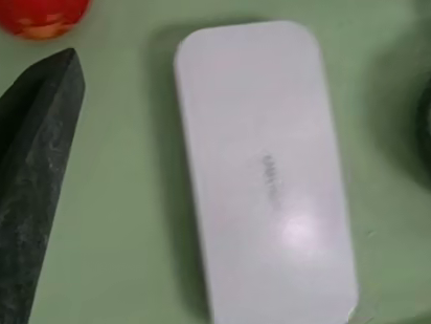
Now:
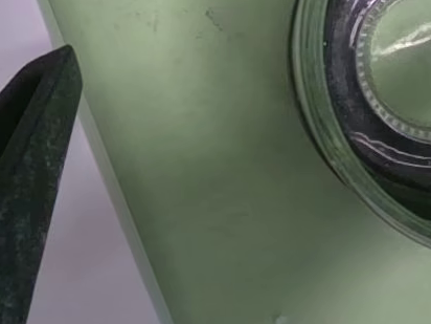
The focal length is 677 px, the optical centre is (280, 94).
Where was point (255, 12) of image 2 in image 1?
[395, 87]
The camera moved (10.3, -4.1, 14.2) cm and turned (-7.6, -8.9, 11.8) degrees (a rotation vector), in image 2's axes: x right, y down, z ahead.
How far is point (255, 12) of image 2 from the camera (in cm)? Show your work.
Same point in image 1: (395, 87)
Lens distortion: small
Without the rotation = (395, 87) rotated by (7.6, 8.9, -11.8) degrees = (495, -41)
Parallax in x = 495 − 255 = 240 px
Pixels from centre = 495 − 280 = 215 px
Depth = (focal length × move right − pixels from centre × move ahead) / parallax = (677 × 10.3 − 215 × 14.2) / 240 = (6973.1 − 3053) / 240 = 3920.1 / 240 = 16.3 cm
